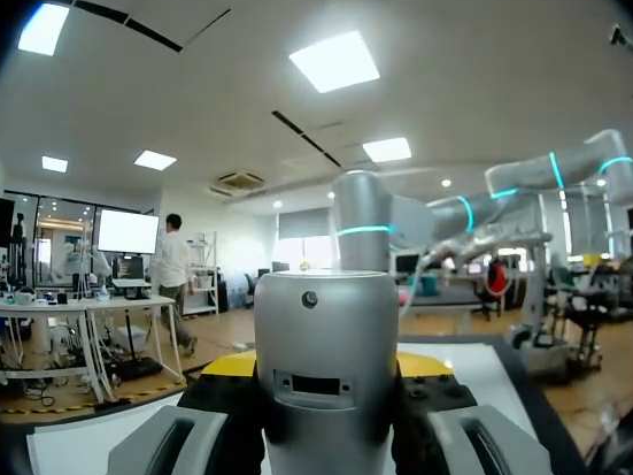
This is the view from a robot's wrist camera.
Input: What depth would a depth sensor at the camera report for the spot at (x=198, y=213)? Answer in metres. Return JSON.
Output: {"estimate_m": 4.85}
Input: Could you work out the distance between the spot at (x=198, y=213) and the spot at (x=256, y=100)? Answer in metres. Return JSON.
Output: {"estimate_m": 3.44}
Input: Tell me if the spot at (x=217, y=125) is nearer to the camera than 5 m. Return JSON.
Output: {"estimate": true}
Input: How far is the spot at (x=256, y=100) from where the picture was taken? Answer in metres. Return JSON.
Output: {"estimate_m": 2.15}
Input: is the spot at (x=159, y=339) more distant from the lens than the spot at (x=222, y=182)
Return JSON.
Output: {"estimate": false}
